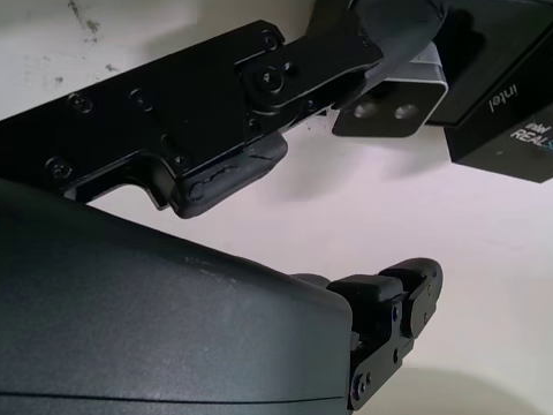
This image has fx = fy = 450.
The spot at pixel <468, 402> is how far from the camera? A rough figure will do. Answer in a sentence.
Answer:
The spot at pixel <468, 402> has a depth from the camera of 93 centimeters.
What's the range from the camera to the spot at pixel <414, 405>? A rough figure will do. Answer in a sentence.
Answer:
The depth of the spot at pixel <414, 405> is 93 centimeters.
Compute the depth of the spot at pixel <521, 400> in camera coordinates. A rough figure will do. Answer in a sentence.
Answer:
Along the camera's viewing axis, the spot at pixel <521, 400> is 92 centimeters out.
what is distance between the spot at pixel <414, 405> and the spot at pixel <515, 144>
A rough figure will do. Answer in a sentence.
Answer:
The 3D distance between the spot at pixel <414, 405> and the spot at pixel <515, 144> comes to 82 centimeters.
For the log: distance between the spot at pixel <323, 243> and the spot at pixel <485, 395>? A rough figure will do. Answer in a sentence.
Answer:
Going straight from the spot at pixel <323, 243> to the spot at pixel <485, 395> covers 64 centimeters.
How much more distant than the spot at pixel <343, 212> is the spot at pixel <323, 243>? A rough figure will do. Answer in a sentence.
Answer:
The spot at pixel <323, 243> sits deeper in the scene than the spot at pixel <343, 212>, by 10 centimeters.
